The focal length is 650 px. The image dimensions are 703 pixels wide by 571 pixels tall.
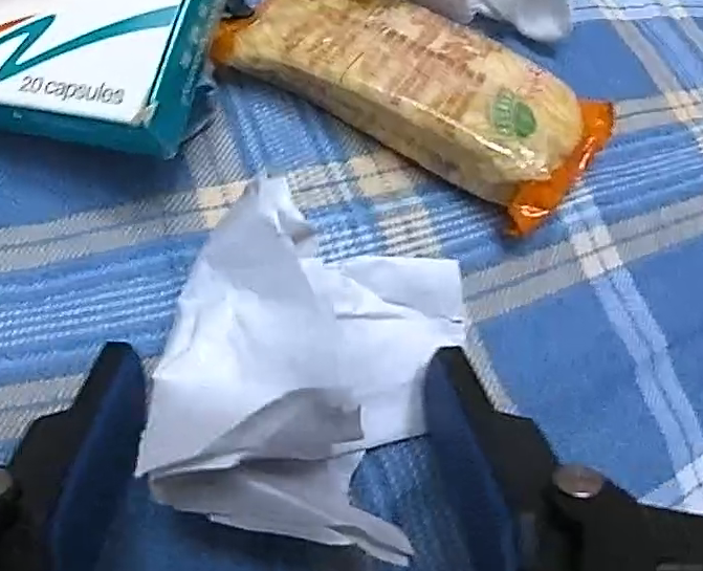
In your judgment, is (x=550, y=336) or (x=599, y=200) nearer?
(x=550, y=336)

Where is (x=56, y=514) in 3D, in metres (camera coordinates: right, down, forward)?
(-0.036, 0.030, 0.072)

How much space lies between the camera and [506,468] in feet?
0.29

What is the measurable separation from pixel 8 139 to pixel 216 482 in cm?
10.0

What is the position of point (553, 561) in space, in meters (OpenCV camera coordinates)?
(0.026, 0.035, 0.074)

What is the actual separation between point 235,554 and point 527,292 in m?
0.09

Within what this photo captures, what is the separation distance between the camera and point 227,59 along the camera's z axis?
5.95 inches

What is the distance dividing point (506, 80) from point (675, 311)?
75 millimetres

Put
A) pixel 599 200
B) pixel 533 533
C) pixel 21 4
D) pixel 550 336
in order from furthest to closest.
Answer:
pixel 599 200
pixel 550 336
pixel 21 4
pixel 533 533

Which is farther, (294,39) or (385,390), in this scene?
(294,39)

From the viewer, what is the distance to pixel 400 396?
127mm

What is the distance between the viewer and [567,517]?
3.03 inches

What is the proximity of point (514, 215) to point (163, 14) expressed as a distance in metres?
0.09

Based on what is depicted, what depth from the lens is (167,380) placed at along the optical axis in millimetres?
111

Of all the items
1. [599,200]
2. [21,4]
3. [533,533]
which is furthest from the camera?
[599,200]

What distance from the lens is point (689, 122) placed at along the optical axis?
188 mm

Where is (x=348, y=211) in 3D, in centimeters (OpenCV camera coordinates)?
(-0.1, -1.7, 15.0)

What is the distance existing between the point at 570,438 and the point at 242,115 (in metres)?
0.11

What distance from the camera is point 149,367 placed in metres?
0.13

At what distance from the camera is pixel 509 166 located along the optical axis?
13.9 centimetres

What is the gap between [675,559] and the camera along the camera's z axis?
0.07m

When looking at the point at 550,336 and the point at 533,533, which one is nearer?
the point at 533,533

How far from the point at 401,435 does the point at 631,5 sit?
185 millimetres
